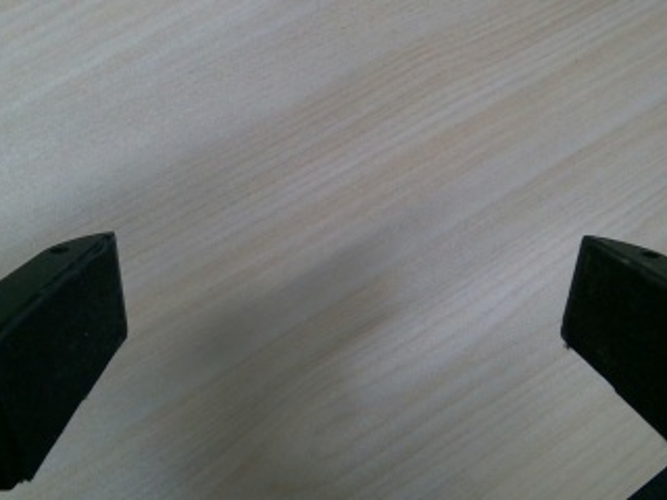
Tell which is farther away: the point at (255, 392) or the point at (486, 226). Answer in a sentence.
The more distant is the point at (486, 226).
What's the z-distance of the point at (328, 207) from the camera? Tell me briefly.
Estimated at 14.1 cm.
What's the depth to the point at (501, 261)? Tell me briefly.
About 15.3 cm from the camera.
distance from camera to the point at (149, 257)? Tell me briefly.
12.8 cm, roughly.
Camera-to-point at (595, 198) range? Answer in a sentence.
I'd estimate 16.2 cm.
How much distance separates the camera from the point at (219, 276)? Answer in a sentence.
It's about 13.2 cm away.
